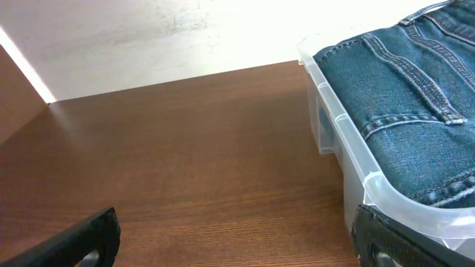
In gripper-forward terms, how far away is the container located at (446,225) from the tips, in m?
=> 0.007 m
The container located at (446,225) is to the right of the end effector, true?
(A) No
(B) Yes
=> (B)
